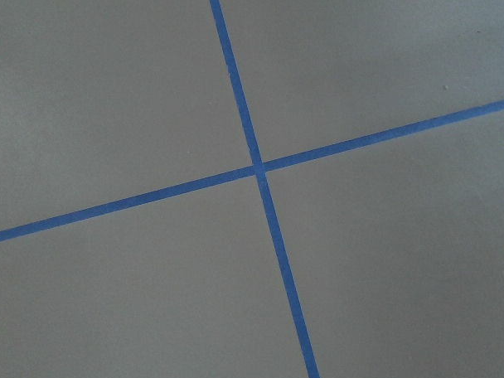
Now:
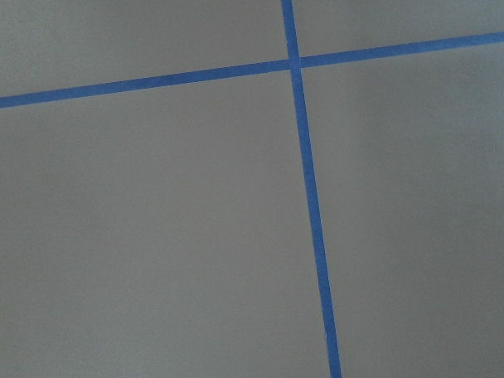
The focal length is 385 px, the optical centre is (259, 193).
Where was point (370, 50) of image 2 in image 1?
[327, 147]
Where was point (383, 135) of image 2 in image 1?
[350, 224]
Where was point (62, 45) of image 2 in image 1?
[42, 178]
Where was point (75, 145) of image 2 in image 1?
[62, 270]
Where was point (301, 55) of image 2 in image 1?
[264, 160]
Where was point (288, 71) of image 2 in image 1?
[254, 176]
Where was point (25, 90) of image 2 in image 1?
[11, 224]
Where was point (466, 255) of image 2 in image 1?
[447, 330]
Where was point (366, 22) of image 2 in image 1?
[319, 123]
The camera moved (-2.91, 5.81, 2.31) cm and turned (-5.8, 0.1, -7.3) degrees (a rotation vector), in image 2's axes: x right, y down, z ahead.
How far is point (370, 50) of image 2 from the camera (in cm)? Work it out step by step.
Match in image 1: (327, 147)
Lens distortion: small
With the camera's turn undone = (327, 147) rotated by (5.8, -0.1, 7.3) degrees = (335, 116)
Shift in y = 116 - 50 = 66 px
Pixels from centre = 116 - 193 = -77 px
Depth = (focal length × move down - pixels from centre × move ahead) / shift = (385 × 5.81 - (-77) × 2.31) / 66 = (2236.85 - (-177.87)) / 66 = 2414.72 / 66 = 36.6 cm
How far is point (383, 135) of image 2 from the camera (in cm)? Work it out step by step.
Match in image 1: (350, 224)
Lens distortion: small
With the camera's turn undone = (350, 224) rotated by (5.8, -0.1, 7.3) degrees = (347, 196)
Shift in y = 196 - 135 = 61 px
Pixels from centre = 196 - 193 = 3 px
Depth = (focal length × move down - pixels from centre × move ahead) / shift = (385 × 5.81 - 3 × 2.31) / 61 = (2236.85 - 6.93) / 61 = 2229.92 / 61 = 36.6 cm
